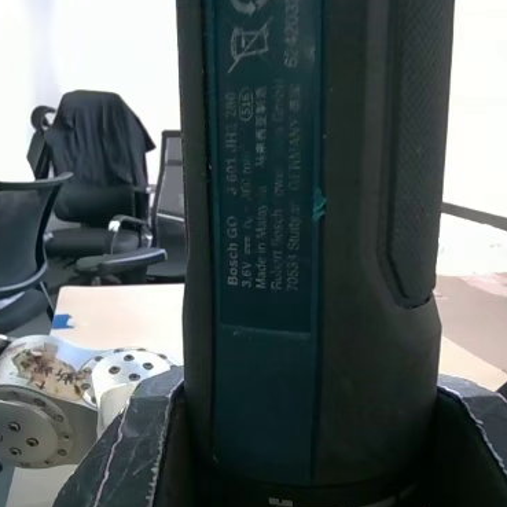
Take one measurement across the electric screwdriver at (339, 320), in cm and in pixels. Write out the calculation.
Physical size ≈ 3.4 cm
Opposite edges: (184, 320), (438, 320)
Size in pixels = 438 − 184 = 254 px
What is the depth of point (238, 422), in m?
0.072
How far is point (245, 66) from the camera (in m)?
0.060
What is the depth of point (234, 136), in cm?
6.3
